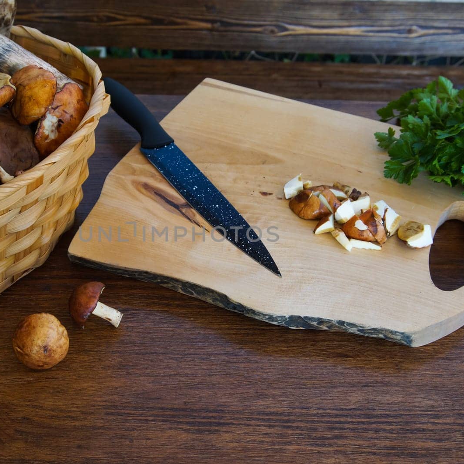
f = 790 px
**Question:** How wide do my fingers need to spread to hold the kitchen knife?
**Answer:** 34 mm.

**Question:** Please give distance of the kitchen knife located at (187, 175) from the wooden cutting board located at (302, 257).
**Answer:** 162 mm.

**Question:** Work out how far the wooden cutting board is from the camera's viewpoint.
**Answer:** 808 mm.

**Question:** how big is the chopped mushroom pile located at (352, 215) lengthwise
**Answer:** 165 mm.

**Question:** Estimate the camera's range to the chopped mushroom pile located at (352, 215).
**Answer:** 827 mm.

